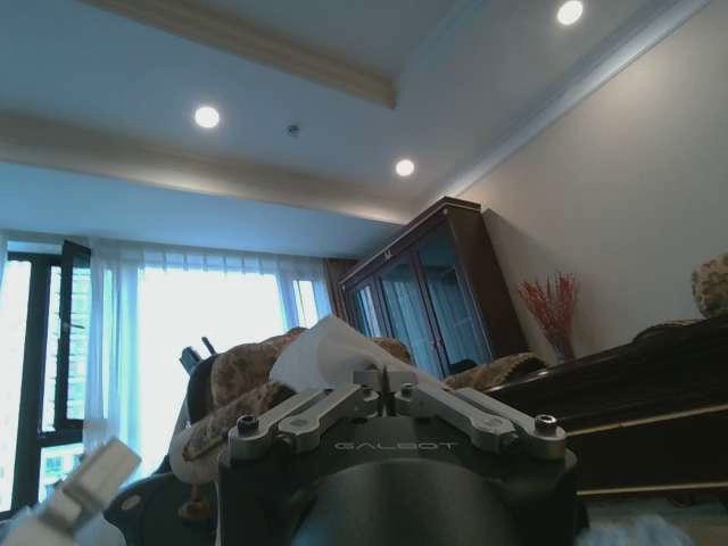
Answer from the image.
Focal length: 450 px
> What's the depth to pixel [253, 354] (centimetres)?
176 centimetres
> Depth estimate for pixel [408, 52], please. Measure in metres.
2.77 metres
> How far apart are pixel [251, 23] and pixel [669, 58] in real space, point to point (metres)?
2.39 metres
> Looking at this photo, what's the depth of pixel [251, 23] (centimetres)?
238 centimetres
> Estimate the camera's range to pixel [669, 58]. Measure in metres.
2.56 metres
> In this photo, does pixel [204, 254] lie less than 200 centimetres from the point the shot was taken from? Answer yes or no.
no
